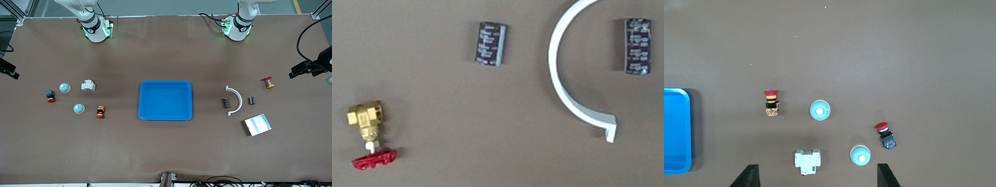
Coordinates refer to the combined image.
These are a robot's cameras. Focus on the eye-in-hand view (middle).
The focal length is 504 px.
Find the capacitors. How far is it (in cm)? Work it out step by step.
Location: (490, 42)
Edge pixels: (488, 65), (493, 23)
Size in pixels = sqrt((493 - 488)^2 + (65 - 23)^2) = 42 px
Real size: about 4.9 cm
Depth = focal length * real size / size in pixels = 504 * 4.9 / 42 = 58.8 cm
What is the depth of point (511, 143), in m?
0.617
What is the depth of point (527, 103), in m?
0.609
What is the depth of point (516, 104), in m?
0.609
